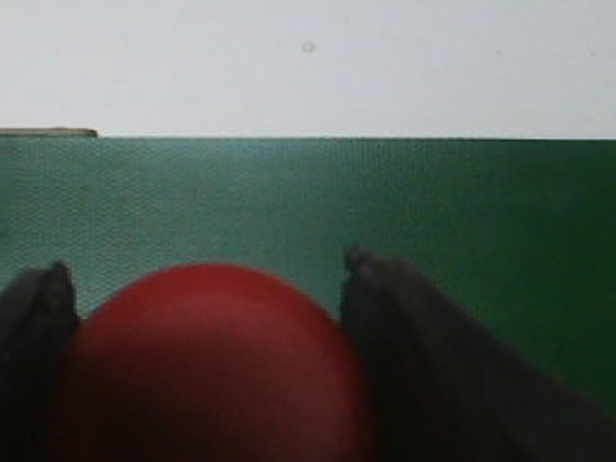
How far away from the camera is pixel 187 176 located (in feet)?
0.604

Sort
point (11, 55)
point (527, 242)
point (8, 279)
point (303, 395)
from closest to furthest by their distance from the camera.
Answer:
point (303, 395) < point (8, 279) < point (527, 242) < point (11, 55)

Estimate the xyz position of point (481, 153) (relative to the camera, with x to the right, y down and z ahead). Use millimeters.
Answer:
(37, -17, 197)

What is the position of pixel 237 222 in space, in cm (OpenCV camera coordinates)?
(-1.4, -0.2, 18.4)

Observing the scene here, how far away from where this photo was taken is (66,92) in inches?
9.94

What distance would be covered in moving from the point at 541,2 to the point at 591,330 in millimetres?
133

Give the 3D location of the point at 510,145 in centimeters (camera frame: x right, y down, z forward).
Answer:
(4.3, -1.9, 19.8)

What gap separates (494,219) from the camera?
194mm

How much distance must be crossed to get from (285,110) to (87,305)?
0.108m

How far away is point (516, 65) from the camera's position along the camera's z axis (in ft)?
0.922

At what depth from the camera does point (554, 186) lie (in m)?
0.198

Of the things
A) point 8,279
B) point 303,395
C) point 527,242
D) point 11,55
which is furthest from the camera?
point 11,55

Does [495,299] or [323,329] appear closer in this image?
[323,329]

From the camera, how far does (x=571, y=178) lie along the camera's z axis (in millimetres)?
199

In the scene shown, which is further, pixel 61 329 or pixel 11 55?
pixel 11 55

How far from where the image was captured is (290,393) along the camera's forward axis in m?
0.104

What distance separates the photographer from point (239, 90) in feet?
0.862

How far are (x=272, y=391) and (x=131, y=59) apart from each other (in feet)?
0.577

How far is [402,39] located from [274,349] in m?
0.188

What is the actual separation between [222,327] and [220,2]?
0.182 metres

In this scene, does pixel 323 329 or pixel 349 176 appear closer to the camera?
pixel 323 329

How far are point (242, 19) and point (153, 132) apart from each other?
46mm

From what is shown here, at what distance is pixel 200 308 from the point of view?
0.107 meters
